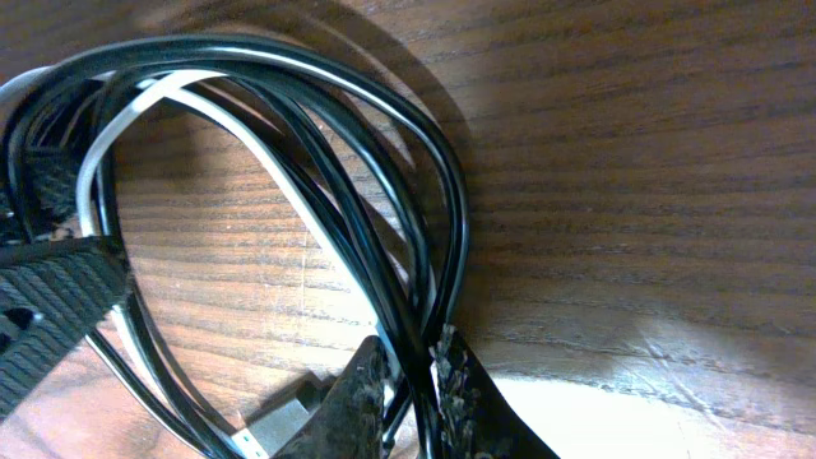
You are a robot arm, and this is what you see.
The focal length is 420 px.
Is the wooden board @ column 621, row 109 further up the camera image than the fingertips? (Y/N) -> Y
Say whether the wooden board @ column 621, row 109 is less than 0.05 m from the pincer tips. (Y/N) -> N
